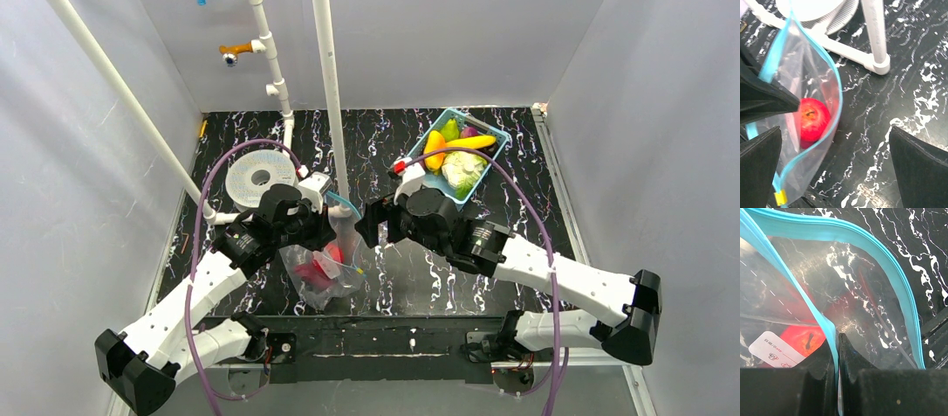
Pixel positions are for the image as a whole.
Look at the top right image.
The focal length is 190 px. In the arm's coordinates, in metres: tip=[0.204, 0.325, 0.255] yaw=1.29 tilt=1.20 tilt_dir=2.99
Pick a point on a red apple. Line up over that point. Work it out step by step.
Red apple: pixel (813, 118)
Going straight down, the gripper lands at: (873, 150)
Error right in the picture ≈ -0.085 m
Error up in the picture ≈ 0.049 m
Picture right, in the arm's axes = (cos(yaw), sin(yaw)) = (cos(1.29), sin(1.29)) = (0.277, 0.961)
Picture up, in the arm's axes = (-sin(yaw), cos(yaw)) = (-0.961, 0.277)
Move = error right · picture right + error up · picture up = -0.085 · (0.277, 0.961) + 0.049 · (-0.961, 0.277) = (-0.071, -0.068) m
New position = tip + move = (0.204, 0.325) + (-0.071, -0.068) = (0.133, 0.257) m
Distance to move = √((-0.071)² + (-0.068)²) = 0.098 m
Lined up before the move (within 0.02 m)? 0.098 ≥ 0.02, so no
